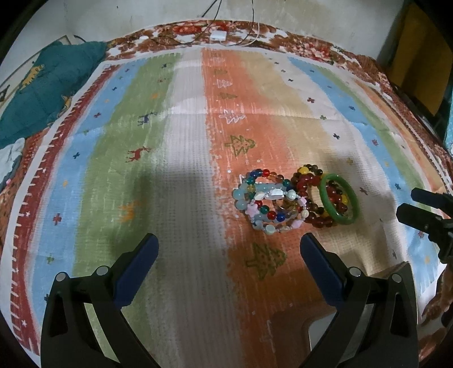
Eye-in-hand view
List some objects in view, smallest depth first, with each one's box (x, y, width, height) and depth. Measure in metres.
- green jade bangle: [319, 173, 41, 52], 0.171 m
- striped cloth: [0, 46, 450, 322], 0.223 m

